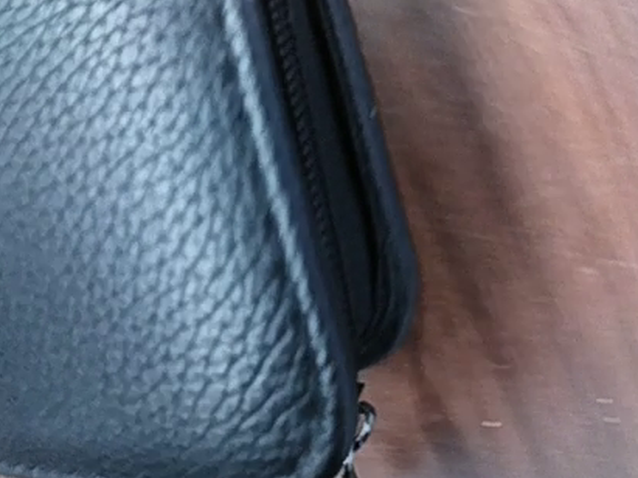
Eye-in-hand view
> How do the spot at [70, 132] and the spot at [506, 435] compare, which is closer to the camera?
The spot at [70, 132].
> How do the spot at [570, 264] and the spot at [320, 429] compare, which is closer to the camera?
The spot at [320, 429].
> Taking depth into account, what's the distance between the spot at [72, 464] and the spot at [320, 429] (centimeters)?
4.8 cm.
> What's the 3D distance the spot at [398, 55] to the spot at [70, 132] (centimeters)?
5.3 cm.
> What's the distance from my viewpoint to the spot at [582, 183] (centimeters)?
8.3 cm.
> Distance between the spot at [570, 264] and the spot at [582, 183] please
[centimeters]
1.5 cm.
